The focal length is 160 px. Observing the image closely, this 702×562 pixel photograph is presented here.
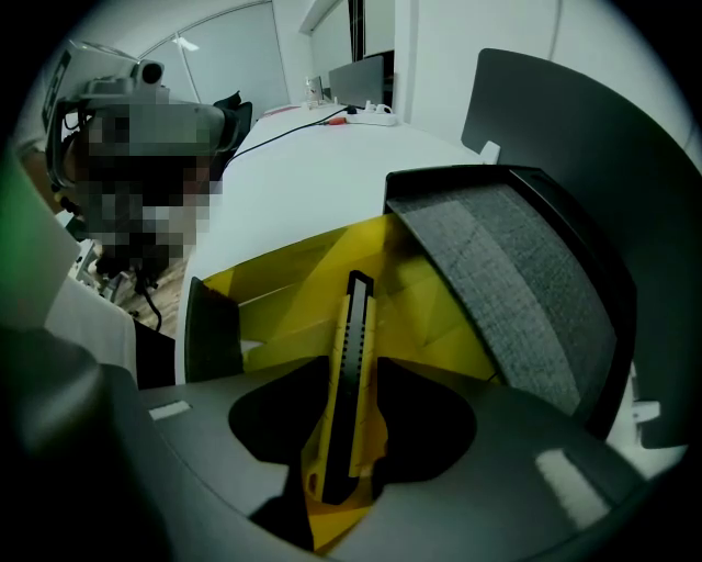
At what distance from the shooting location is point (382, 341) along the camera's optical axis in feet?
0.380

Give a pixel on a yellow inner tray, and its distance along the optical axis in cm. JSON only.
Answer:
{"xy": [439, 295], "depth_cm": 12.9}

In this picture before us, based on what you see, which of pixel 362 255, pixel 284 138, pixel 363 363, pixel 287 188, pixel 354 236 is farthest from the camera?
pixel 284 138

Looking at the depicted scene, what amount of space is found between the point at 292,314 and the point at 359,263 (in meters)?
0.072

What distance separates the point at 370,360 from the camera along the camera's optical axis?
0.340 feet

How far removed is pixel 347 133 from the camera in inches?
14.74

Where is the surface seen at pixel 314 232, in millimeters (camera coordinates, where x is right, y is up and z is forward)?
(-42, 51, 179)

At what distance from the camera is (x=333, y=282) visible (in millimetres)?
142

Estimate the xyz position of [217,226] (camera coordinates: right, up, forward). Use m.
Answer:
(-0.203, 0.077, 0.204)

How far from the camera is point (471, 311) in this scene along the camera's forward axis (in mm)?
66

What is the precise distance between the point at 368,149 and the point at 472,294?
0.358 m

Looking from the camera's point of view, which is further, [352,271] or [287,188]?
[287,188]

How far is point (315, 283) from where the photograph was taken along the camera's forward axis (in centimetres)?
14.3

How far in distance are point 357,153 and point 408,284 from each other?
30.3cm

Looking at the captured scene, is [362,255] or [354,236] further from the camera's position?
[362,255]

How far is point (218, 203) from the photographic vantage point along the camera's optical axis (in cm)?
24.1

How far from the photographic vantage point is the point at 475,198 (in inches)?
4.24

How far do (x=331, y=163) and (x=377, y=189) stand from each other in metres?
0.127
